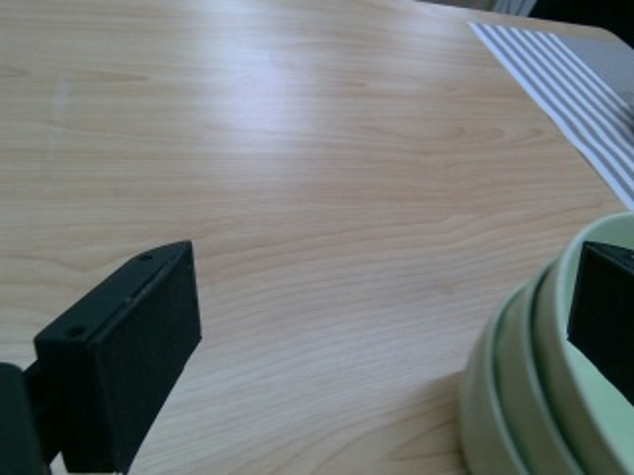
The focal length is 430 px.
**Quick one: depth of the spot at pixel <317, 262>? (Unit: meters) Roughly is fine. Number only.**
0.25

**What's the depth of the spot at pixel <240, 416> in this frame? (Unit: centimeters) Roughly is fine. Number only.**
19

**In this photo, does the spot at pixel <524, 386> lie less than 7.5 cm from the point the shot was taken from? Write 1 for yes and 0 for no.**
0

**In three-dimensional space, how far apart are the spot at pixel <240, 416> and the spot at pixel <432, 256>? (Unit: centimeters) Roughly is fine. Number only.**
15

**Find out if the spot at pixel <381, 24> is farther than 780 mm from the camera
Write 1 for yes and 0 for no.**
0

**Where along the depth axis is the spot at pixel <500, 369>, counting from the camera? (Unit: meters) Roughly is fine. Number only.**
0.15

